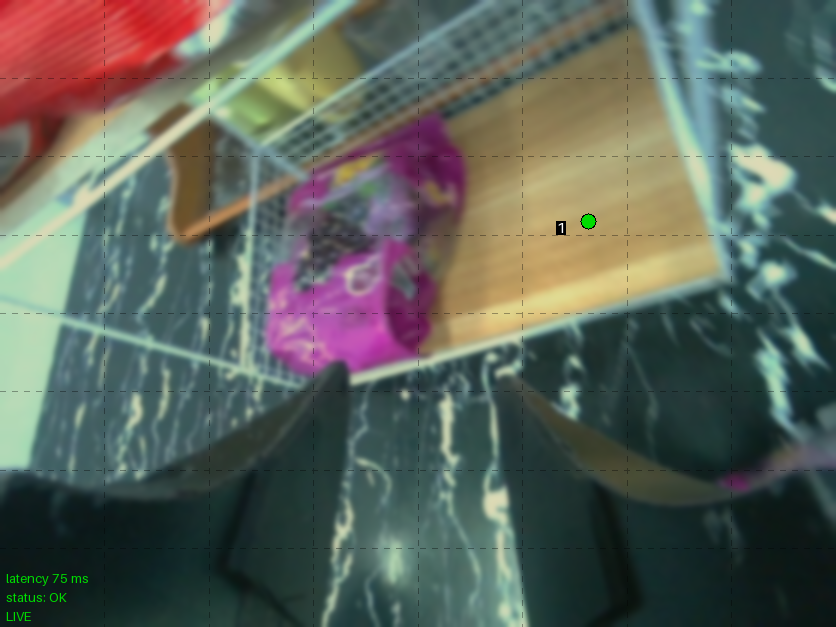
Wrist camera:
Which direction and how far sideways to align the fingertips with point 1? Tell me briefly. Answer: Maybe 0.11 metres to the right.
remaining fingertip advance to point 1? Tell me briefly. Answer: I'd say 0.17 metres.
